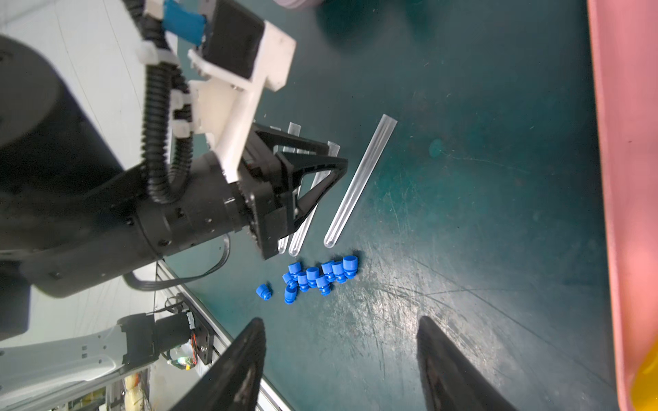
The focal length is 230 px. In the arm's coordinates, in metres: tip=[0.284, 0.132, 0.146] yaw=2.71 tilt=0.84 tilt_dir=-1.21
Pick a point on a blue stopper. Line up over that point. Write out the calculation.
Blue stopper: at (264, 291)
Going straight down, the gripper lands at: (438, 274)
Error right in the picture: about -0.250 m
Error up in the picture: about -0.057 m
Picture right, in the arm's axes = (cos(yaw), sin(yaw)) = (cos(2.71), sin(2.71)) = (-0.908, 0.418)
Picture up, in the arm's axes = (-sin(yaw), cos(yaw)) = (-0.418, -0.908)
Move = error right * picture right + error up * picture up = -0.250 * (-0.908, 0.418) + (-0.057) * (-0.418, -0.908) = (0.251, -0.053) m
Target = tip + move = (0.284, 0.132) + (0.251, -0.053) = (0.535, 0.079) m
Distance to move = sqrt(0.251^2 + (-0.053)^2) = 0.257 m
Lined up already (within 0.02 m)? 0.257 >= 0.02, so no
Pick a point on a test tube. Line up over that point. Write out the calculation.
Test tube: at (387, 123)
Going straight down, the gripper lands at: (438, 274)
Error right in the picture: about -0.045 m
Error up in the picture: about 0.139 m
Picture right, in the arm's axes = (cos(yaw), sin(yaw)) = (cos(2.71), sin(2.71)) = (-0.908, 0.418)
Picture up, in the arm's axes = (-sin(yaw), cos(yaw)) = (-0.418, -0.908)
Move = error right * picture right + error up * picture up = -0.045 * (-0.908, 0.418) + 0.139 * (-0.418, -0.908) = (-0.017, -0.145) m
Target = tip + move = (0.284, 0.132) + (-0.017, -0.145) = (0.267, -0.013) m
Distance to move = sqrt((-0.017)^2 + (-0.145)^2) = 0.146 m
Lined up already (within 0.02 m)? 0.146 >= 0.02, so no
